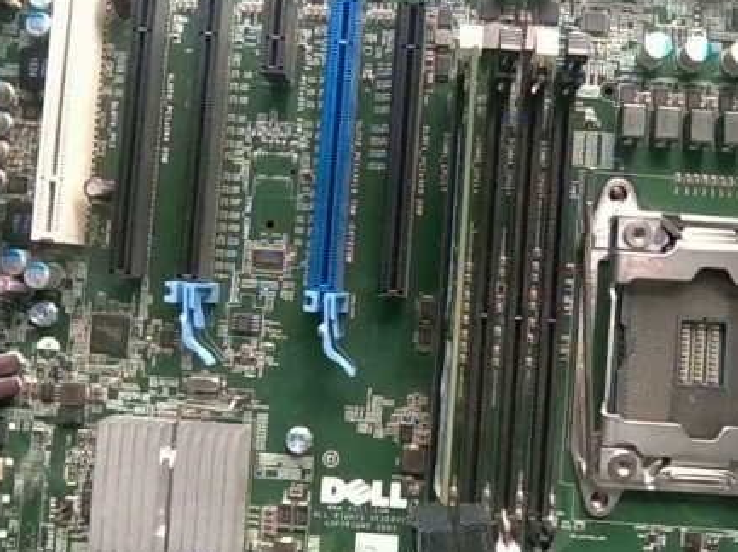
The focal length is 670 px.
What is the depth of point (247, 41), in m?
0.213
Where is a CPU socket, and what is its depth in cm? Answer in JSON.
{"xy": [697, 333], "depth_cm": 20.5}
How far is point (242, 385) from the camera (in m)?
0.208
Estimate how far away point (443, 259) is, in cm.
20.8
